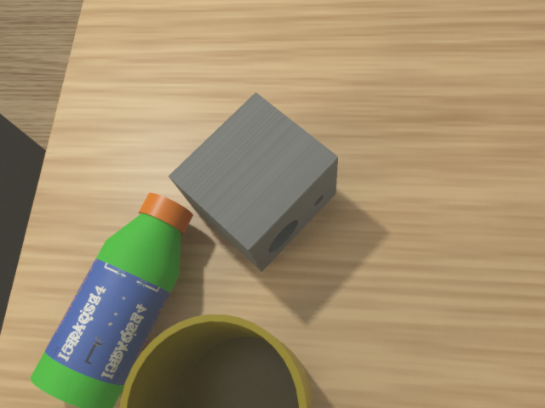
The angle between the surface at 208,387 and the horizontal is 0°.
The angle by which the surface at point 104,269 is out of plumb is 72°.
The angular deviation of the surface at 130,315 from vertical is 45°.
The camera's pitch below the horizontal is 70°.
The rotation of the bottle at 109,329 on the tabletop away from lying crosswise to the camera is 66°.
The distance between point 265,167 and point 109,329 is 0.12 m.
